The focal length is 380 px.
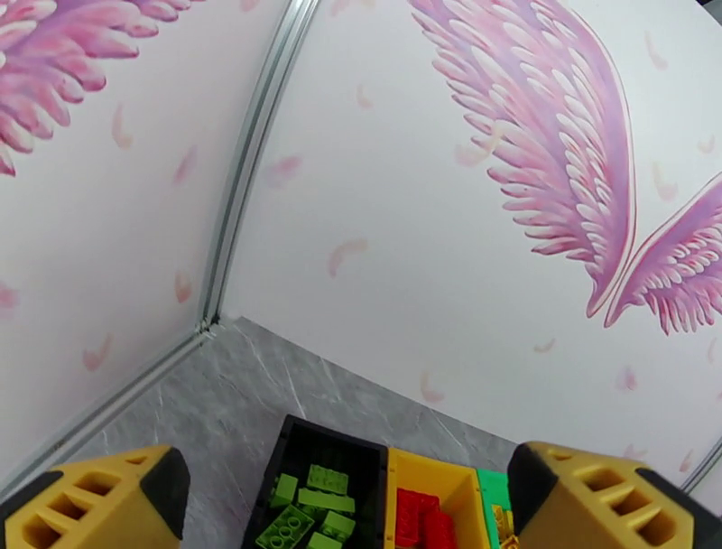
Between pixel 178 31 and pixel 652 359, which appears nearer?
pixel 178 31

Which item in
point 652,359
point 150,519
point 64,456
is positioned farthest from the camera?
point 652,359

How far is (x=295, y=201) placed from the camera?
1.878 ft

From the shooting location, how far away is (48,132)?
21.8cm

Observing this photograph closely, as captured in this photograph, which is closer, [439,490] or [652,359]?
[439,490]

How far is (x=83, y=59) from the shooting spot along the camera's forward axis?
21.3 centimetres

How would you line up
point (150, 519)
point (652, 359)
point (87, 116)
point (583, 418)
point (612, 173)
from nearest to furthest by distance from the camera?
1. point (150, 519)
2. point (87, 116)
3. point (612, 173)
4. point (652, 359)
5. point (583, 418)

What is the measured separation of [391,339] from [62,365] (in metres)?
0.483

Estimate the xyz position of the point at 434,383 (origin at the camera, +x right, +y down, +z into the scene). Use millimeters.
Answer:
(139, 164, 604)

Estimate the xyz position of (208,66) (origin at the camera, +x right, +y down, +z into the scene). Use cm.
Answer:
(-17.5, -26.6, 37.9)

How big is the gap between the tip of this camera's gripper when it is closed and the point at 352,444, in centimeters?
32.5

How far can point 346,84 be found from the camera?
0.497m

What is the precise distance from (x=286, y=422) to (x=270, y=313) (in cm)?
28.9

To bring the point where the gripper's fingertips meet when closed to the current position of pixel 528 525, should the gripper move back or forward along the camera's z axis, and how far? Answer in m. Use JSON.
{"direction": "back", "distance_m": 0.017}

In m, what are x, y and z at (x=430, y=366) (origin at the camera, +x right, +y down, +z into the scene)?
(0.129, 0.133, 0.596)

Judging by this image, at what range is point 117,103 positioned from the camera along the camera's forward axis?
283 mm

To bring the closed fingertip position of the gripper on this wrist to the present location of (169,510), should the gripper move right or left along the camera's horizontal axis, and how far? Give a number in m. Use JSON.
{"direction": "left", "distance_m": 0.050}

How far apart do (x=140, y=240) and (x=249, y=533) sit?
0.356 m

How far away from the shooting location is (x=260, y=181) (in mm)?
575

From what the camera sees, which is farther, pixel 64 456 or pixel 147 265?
pixel 147 265

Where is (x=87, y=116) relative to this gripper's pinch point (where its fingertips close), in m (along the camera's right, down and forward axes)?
(-0.246, -0.202, 0.164)

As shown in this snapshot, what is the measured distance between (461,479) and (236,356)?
373 mm

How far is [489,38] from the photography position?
1.397 feet

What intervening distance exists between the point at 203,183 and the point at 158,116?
15.6cm

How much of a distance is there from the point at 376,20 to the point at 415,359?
0.535m

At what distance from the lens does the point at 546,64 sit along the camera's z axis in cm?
41.7

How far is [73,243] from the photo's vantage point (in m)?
0.306
